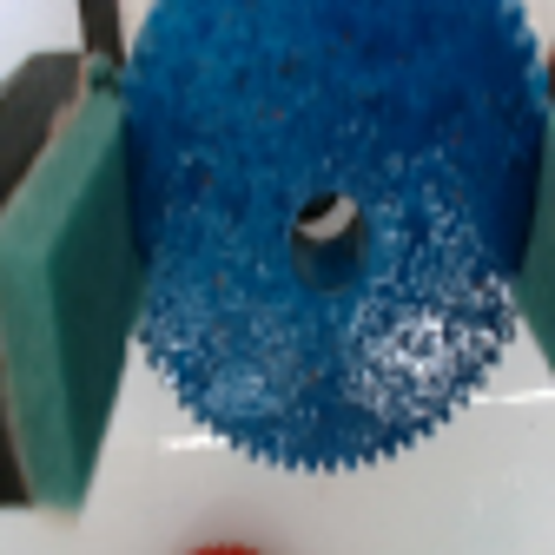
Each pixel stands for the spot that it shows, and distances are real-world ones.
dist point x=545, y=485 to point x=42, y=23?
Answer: 48.1 cm
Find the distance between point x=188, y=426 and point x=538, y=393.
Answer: 24.2 cm
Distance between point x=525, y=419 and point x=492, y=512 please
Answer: 8.4 cm
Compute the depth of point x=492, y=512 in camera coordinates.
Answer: 34.5 cm
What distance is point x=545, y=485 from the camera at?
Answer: 33.7 cm
